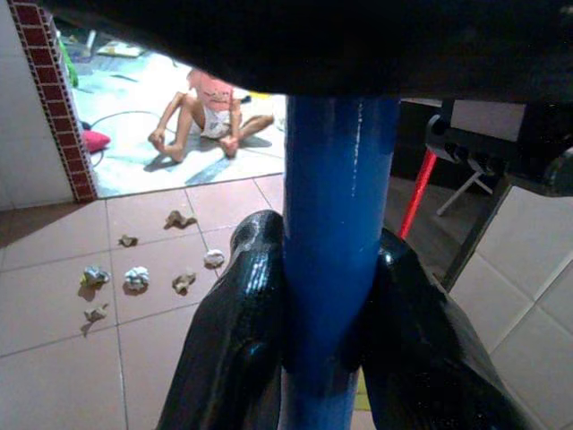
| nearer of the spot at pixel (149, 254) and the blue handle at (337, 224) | The blue handle at (337, 224) |
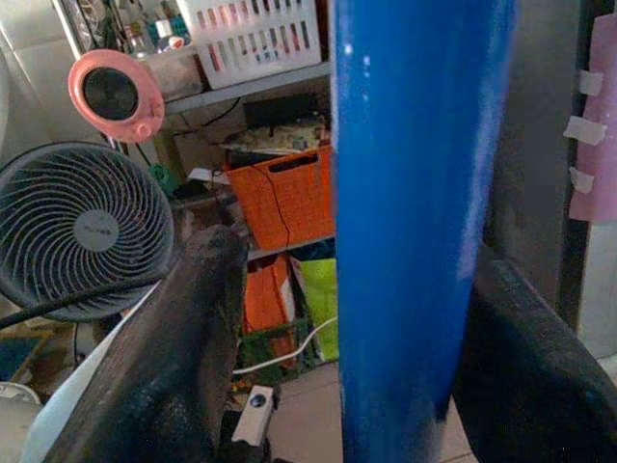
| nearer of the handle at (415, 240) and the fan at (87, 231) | The handle |
